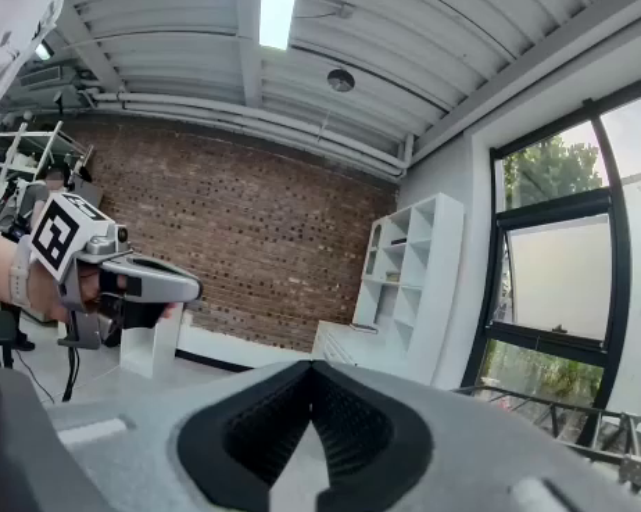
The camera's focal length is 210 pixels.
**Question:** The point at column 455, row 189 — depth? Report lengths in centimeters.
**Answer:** 154.6 centimeters.

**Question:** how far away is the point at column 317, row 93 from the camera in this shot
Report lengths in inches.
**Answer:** 66.2 inches.

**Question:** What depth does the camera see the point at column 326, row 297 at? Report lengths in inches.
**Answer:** 81.9 inches.

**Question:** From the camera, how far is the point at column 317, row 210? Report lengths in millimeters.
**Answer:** 2192 millimeters.

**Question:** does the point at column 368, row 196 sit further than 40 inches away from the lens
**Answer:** Yes.

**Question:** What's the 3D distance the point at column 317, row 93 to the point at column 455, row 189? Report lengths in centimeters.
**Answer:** 151.5 centimeters.

